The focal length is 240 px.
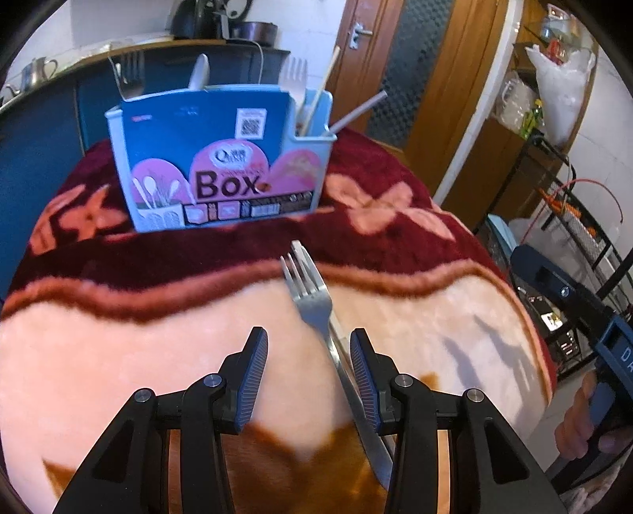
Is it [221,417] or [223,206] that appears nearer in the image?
[221,417]

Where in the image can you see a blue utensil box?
(222, 157)

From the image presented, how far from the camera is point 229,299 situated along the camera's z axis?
15.5 centimetres

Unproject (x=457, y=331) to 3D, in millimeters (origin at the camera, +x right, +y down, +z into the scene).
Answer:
(122, 51, 172)

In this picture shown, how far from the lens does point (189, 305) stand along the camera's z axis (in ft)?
0.480

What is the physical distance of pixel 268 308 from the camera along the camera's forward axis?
158mm

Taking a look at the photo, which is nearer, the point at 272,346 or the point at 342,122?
the point at 272,346

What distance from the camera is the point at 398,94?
104.2 cm

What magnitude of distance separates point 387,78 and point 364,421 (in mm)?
1488

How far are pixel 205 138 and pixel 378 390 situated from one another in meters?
0.176

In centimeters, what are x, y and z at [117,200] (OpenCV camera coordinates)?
(-21.8, -7.9, 20.3)

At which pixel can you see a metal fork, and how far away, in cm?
[312, 300], 15.9 cm

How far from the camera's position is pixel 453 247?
248 millimetres

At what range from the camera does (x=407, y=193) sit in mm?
328

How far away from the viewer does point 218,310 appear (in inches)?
5.85

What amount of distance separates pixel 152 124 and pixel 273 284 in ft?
0.480

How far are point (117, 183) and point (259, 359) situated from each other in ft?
0.946

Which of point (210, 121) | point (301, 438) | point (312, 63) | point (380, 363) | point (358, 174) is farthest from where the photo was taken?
point (312, 63)

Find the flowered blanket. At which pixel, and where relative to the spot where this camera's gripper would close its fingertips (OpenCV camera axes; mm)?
(118, 356), offset (-121, 19, -19)

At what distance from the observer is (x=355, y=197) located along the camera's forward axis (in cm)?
30.2
